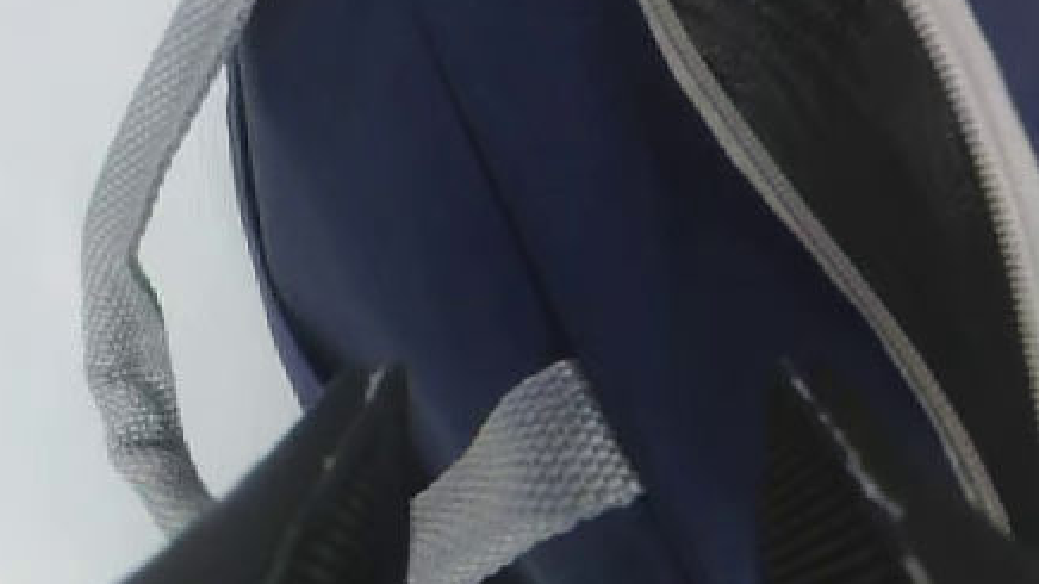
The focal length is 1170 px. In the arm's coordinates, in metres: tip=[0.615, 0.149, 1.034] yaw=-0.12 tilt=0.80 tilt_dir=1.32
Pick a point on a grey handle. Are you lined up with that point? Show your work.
Grey handle: pixel (515, 475)
Spot straight below the gripper: (552, 525)
Gap right in the picture ≈ -0.005 m
Gap up in the picture ≈ 0.006 m
Picture right, in the arm's axes = (cos(yaw), sin(yaw)) = (cos(-0.12), sin(-0.12)) = (0.993, -0.120)
Picture up, in the arm's axes = (-sin(yaw), cos(yaw)) = (0.120, 0.993)
Move = gap right × picture right + gap up × picture up = -0.005 × (0.993, -0.120) + 0.006 × (0.120, 0.993) = (-0.004, 0.007) m
Goal = tip + move = (0.615, 0.149) + (-0.004, 0.007) = (0.611, 0.156) m
Distance to move = √((-0.004)² + 0.007²) = 0.008 m
Lined up (within 0.02 m)? 0.008 < 0.02, so yes
